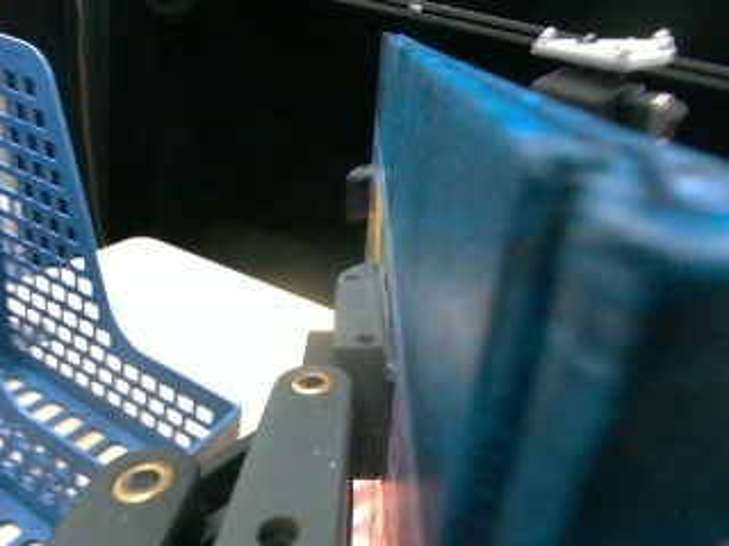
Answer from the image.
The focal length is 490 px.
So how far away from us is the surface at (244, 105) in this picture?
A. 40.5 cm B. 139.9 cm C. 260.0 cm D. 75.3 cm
B
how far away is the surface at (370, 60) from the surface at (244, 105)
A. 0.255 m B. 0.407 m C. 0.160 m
B
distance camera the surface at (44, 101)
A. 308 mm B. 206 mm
A
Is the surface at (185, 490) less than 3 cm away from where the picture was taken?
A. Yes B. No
B
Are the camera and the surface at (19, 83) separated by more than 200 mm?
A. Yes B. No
A
